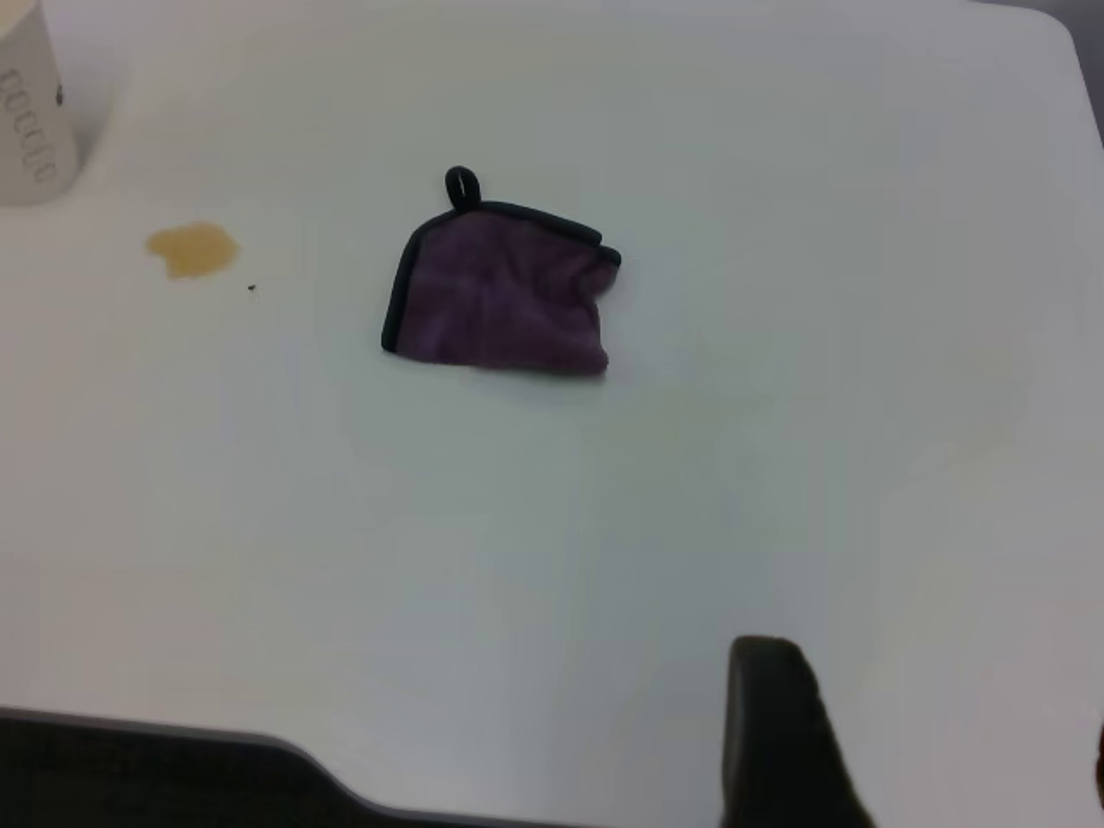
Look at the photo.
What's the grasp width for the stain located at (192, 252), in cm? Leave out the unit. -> 4.2
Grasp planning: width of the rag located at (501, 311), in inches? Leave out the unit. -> 4.4
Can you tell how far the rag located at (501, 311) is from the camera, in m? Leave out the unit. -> 0.566
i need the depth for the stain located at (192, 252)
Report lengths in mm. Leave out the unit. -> 590
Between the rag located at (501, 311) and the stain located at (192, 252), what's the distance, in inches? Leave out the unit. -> 7.0
